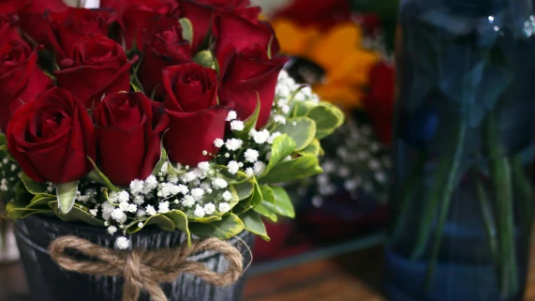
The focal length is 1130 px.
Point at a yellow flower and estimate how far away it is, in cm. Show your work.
Position in the image: (331, 59)
Edge pixels: (276, 20), (365, 87)
Apparent size = √((365 − 276)² + (87 − 20)²) = 111 px
Real size ≈ 8.5 cm
Distance from the camera = focal length × real size ÷ apparent size = 1130 × 8.5 ÷ 111 = 86.5 cm
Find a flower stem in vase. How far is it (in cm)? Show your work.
Position in the image: (503, 207)
Edge pixels: (492, 115), (511, 293)
Apparent size = √((511 − 492)² + (293 − 115)²) = 179 px
Real size ≈ 11.8 cm
Distance from the camera = focal length × real size ÷ apparent size = 1130 × 11.8 ÷ 179 = 74.5 cm
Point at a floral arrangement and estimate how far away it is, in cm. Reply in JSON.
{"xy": [119, 107], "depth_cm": 60.5}
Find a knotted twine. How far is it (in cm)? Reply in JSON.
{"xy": [148, 282], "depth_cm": 63.4}
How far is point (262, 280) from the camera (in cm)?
84.8
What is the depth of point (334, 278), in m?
0.846
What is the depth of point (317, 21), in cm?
90.3
